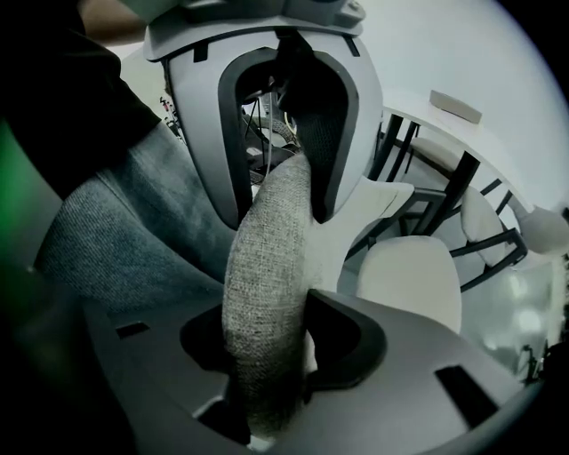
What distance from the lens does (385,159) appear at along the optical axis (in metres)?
0.51

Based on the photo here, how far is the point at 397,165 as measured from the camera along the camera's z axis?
0.81 metres
